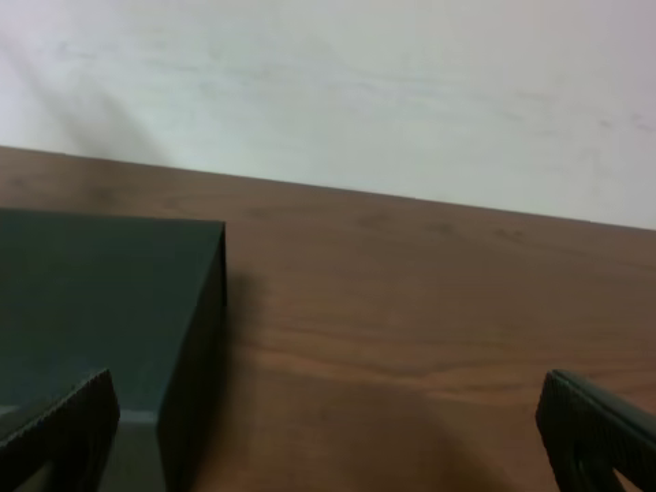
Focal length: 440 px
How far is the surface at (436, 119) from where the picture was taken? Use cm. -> roughly 56.1 centimetres
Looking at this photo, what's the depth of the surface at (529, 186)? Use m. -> roughly 0.591 metres
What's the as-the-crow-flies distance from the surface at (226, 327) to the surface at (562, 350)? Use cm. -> roughly 28.2 centimetres
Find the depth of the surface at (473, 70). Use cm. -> roughly 52.8 centimetres
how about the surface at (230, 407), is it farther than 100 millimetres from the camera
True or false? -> true
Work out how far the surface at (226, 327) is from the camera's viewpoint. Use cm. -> roughly 36.0 centimetres
